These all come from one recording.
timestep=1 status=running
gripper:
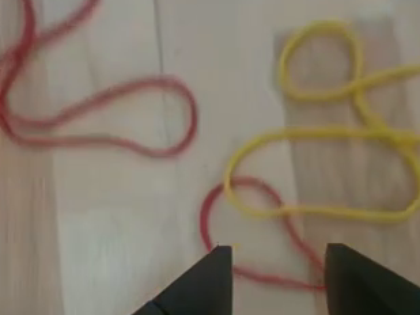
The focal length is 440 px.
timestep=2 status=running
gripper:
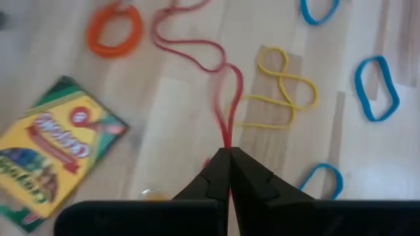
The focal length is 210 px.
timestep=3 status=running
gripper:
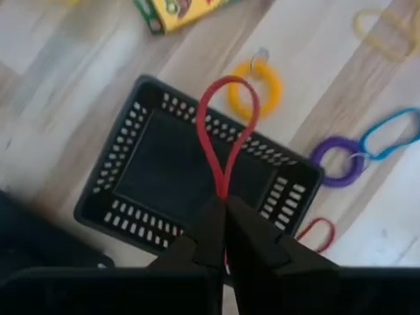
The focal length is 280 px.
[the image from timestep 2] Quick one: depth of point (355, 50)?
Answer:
~22.6 cm
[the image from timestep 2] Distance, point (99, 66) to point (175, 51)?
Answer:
~7.1 cm
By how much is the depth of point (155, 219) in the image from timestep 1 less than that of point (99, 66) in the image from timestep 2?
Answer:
3.7 cm
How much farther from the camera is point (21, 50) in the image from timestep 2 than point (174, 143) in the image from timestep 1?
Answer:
2.5 cm
